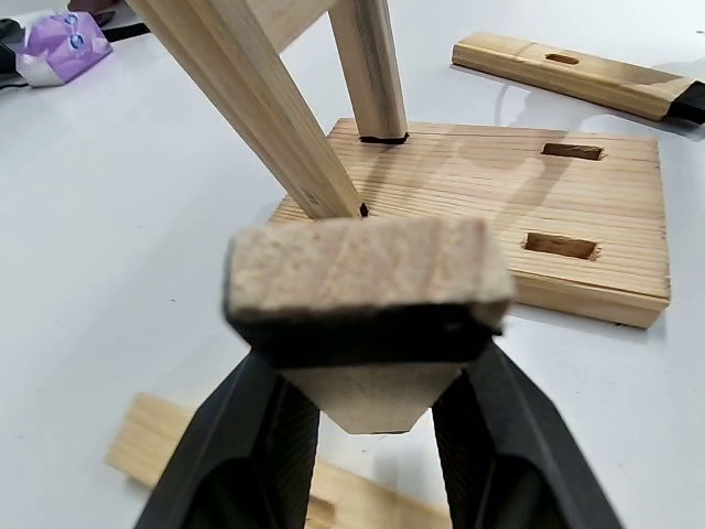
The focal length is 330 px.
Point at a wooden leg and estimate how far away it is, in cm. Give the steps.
Position in the image: (360, 21)
Edge pixels: (344, 75), (397, 66)
Span in the image = √((397 − 344)² + (75 − 66)²) = 54 px
Actual span ≈ 3.7 cm
Distance = focal length × actual span / span in the image = 330 × 3.7 / 54 = 22.6 cm
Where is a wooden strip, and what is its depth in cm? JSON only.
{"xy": [644, 93], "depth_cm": 25.1}
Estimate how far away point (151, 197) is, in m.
0.305
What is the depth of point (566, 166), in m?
0.217
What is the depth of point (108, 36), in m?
0.620
